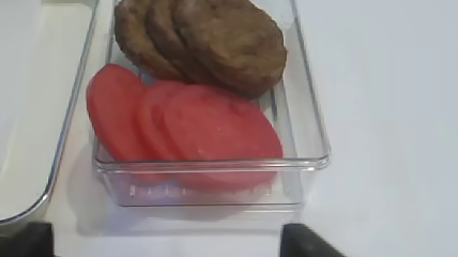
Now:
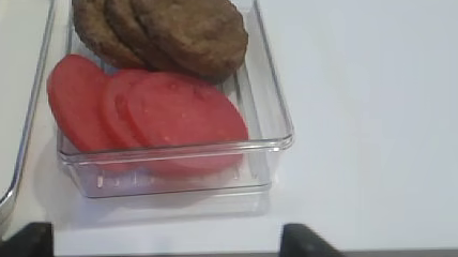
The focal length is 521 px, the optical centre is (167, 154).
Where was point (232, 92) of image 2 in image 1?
[268, 108]
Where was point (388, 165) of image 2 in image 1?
[426, 191]
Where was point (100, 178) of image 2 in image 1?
[132, 187]
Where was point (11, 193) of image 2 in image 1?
[45, 197]
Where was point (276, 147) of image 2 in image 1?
[311, 166]
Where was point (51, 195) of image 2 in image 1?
[84, 201]
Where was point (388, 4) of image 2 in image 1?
[432, 27]
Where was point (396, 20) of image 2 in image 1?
[439, 43]
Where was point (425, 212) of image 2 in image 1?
out of view
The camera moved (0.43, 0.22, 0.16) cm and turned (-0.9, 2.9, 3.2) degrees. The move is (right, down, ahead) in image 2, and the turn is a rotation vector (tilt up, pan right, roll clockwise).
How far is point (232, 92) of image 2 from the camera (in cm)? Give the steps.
Match in image 1: (268, 108)
Lens distortion: small
With the camera's turn undone = (268, 108) rotated by (0.9, -2.9, -3.2) degrees = (238, 95)
Parallax in x = 238 - 232 = 6 px, too small to triangulate
Depth by eye: about 37.6 cm
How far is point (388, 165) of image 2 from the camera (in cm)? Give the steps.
Match in image 1: (426, 191)
Lens distortion: small
With the camera's turn undone = (426, 191) rotated by (0.9, -2.9, -3.2) degrees = (395, 169)
Parallax in x = 395 - 388 = 7 px, too small to triangulate
Depth by eye: about 33.8 cm
